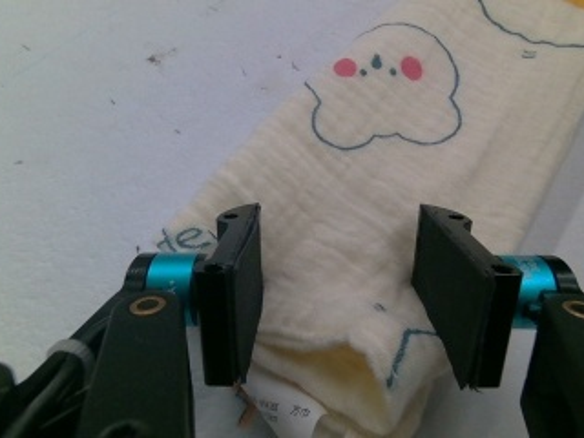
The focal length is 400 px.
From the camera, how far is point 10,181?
13.6 cm

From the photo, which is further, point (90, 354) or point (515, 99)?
point (515, 99)

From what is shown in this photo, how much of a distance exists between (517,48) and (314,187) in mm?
101

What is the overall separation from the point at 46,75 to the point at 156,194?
0.081 m

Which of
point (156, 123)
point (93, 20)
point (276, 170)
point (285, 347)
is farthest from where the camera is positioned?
point (93, 20)

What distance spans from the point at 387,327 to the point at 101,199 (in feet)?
0.325

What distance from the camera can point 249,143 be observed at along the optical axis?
4.40 inches

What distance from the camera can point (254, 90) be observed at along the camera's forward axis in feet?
0.512

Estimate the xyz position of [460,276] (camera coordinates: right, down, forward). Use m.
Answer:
(0.032, 0.011, 0.074)

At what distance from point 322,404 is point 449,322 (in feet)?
0.103

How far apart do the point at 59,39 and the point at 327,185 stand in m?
0.148

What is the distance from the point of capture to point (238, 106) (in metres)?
0.152

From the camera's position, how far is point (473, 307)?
0.069m

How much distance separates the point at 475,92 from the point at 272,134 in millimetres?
72

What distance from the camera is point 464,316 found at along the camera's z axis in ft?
0.238

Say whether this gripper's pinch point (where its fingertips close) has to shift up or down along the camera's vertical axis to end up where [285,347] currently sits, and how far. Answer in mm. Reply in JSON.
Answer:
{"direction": "down", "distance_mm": 21}

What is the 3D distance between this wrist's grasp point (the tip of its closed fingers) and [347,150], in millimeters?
28

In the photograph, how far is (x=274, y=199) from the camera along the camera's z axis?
10.3cm

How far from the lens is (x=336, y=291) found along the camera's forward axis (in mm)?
93

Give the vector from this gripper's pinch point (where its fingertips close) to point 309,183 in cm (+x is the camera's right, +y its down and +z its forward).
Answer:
(-0.8, -1.7, -0.6)

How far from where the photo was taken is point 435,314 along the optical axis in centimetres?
8.4

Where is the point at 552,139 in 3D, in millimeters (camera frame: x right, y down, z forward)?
(81, -25, 120)

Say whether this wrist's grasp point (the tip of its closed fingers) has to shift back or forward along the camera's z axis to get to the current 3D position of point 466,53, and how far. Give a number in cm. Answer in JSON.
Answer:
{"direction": "forward", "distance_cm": 2.6}

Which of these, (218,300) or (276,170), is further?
(276,170)

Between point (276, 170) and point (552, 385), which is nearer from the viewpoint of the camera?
point (552, 385)

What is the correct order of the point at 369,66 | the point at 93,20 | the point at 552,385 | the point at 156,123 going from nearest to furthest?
1. the point at 552,385
2. the point at 369,66
3. the point at 156,123
4. the point at 93,20

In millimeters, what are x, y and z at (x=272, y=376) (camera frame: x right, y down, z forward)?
(-4, 34, 85)
